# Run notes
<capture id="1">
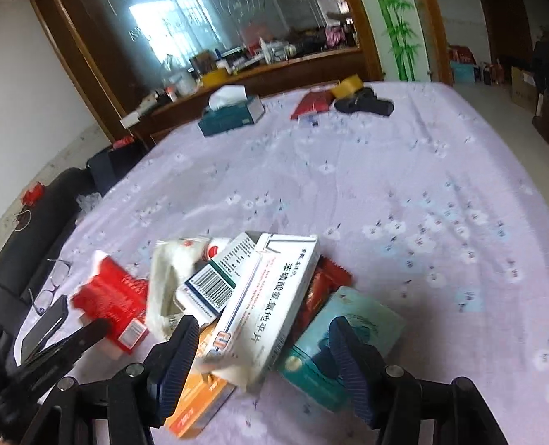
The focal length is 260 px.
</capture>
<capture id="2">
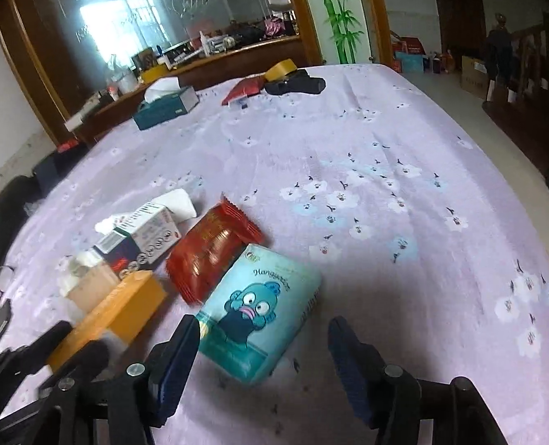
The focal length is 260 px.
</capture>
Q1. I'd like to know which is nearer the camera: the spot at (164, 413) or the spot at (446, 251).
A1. spot at (164, 413)

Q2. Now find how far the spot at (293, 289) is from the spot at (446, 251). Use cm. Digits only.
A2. 11

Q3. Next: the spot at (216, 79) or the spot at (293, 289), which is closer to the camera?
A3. spot at (293, 289)

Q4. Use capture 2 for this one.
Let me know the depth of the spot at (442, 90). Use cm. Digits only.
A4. 229

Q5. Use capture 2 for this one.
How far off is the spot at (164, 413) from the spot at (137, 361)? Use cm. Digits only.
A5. 11

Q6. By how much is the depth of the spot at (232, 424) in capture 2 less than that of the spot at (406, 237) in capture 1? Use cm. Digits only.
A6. 10

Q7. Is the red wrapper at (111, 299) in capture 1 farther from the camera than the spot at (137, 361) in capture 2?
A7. Yes

